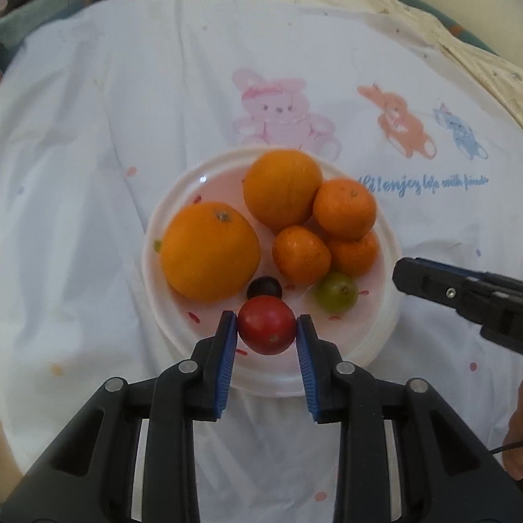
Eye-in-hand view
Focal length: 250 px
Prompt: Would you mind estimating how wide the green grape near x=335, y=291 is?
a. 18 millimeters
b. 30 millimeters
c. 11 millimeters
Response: b

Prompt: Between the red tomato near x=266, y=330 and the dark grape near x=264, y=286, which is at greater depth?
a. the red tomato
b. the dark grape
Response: b

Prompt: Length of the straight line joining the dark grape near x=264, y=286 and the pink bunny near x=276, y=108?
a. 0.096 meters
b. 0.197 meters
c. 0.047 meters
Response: b

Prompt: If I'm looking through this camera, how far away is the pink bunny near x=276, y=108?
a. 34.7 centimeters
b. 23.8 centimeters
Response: b

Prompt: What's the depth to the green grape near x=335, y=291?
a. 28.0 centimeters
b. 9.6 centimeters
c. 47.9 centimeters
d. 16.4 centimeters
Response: d

